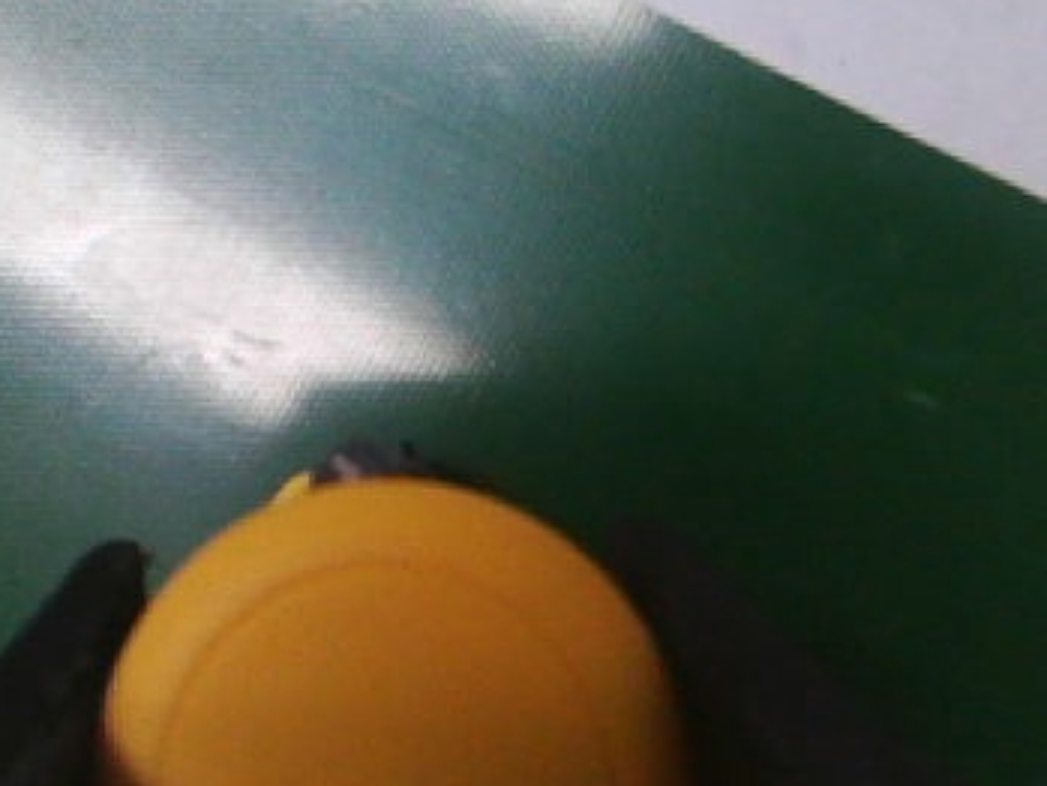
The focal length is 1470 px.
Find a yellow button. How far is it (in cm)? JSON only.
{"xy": [391, 754], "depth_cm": 8.9}
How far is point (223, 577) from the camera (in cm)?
9.4
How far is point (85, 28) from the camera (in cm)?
18.0
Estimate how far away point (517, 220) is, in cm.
17.4
